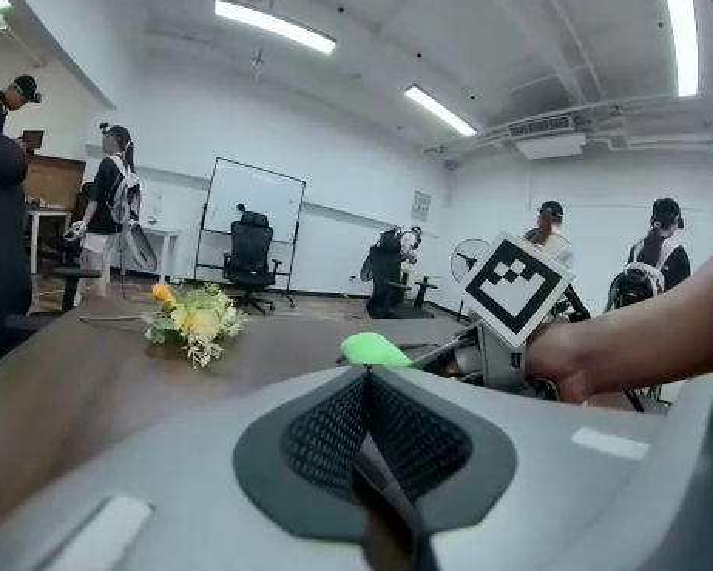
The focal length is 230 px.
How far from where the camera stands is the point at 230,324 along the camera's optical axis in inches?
18.30

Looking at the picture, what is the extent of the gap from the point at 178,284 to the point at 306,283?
178.5cm

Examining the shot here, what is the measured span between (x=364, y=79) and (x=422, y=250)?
10.152 feet

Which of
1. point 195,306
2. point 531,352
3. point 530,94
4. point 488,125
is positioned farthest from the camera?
point 488,125

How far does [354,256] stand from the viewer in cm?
381.0

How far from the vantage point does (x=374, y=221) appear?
377.2 centimetres

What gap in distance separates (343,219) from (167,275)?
8.700 feet

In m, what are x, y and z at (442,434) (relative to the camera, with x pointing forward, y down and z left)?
(0.074, 0.054, -0.030)

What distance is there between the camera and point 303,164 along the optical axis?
3.01m

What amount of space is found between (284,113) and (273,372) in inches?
139.47

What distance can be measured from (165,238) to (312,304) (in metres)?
2.03

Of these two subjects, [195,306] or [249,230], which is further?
[249,230]

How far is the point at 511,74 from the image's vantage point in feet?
5.76

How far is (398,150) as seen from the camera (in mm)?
3636

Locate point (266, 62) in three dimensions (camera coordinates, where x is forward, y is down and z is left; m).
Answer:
(2.098, -2.843, 1.219)

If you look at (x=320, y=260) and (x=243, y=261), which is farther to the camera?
(x=320, y=260)

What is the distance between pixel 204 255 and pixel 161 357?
113.42 inches

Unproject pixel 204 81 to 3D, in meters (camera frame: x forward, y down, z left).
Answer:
(2.040, -2.604, 2.056)

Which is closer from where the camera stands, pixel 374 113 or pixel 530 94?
pixel 530 94

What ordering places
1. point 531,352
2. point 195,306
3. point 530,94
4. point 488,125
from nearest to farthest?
point 531,352 < point 195,306 < point 530,94 < point 488,125

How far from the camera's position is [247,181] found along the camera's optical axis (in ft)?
8.29

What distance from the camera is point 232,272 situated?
93.23 inches

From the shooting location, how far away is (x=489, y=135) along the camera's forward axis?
9.174 ft
